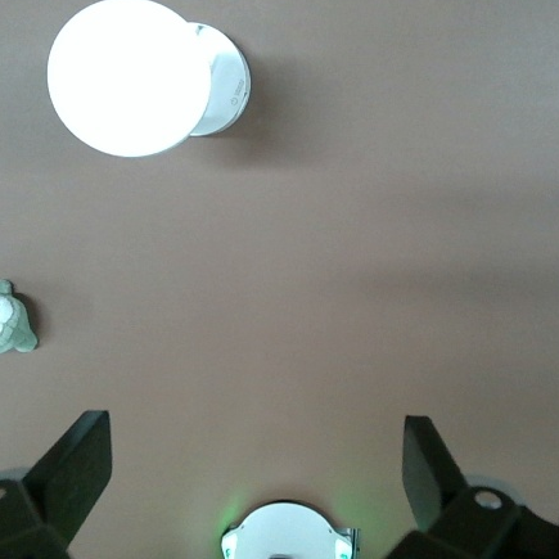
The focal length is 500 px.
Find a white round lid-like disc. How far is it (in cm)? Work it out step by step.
Pixel: (129, 71)
Endpoints: (48, 77), (210, 77)
Apparent size = 210 - 48 = 162 px
Actual size ≈ 11.4 cm
Depth = focal length × actual size / apparent size = 500 × 11.4 / 162 = 35.2 cm
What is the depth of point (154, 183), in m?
0.597
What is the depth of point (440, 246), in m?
0.596
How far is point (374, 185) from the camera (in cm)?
58.3
